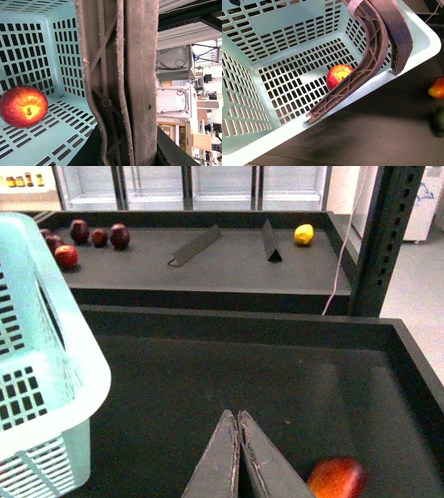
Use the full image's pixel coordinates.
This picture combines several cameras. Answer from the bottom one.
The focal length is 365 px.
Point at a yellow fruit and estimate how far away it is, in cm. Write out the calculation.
Position in the image: (304, 234)
Endpoints: (304, 223), (304, 246)
Size in pixels = 246 - 223 = 23 px
Real size ~ 8.4 cm
Distance from the camera = focal length * real size / size in pixels = 365 * 8.4 / 23 = 133.3 cm
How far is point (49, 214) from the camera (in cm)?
152.0
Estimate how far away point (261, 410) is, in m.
0.651
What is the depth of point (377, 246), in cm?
70.2
